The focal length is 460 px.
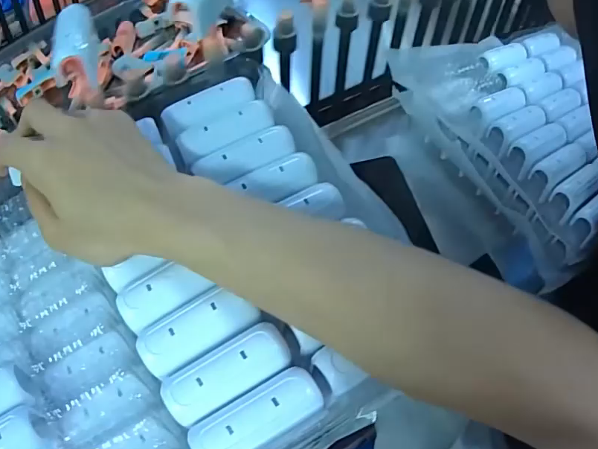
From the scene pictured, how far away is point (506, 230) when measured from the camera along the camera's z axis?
0.478 m

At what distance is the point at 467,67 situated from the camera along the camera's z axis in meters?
0.490

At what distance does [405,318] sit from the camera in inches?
7.81

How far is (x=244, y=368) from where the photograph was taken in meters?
0.235

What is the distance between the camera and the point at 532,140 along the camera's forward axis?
41.6 cm

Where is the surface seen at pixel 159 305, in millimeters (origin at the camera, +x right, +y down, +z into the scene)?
(-83, 45, 256)

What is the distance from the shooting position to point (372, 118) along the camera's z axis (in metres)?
0.557

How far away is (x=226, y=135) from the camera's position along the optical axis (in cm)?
32.5

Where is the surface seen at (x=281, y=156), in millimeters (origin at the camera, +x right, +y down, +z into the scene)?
(-13, -47, 316)

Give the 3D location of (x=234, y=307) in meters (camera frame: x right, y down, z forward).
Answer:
(-0.037, 0.046, 0.255)

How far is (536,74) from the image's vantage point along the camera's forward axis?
49.3cm

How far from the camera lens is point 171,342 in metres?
0.244
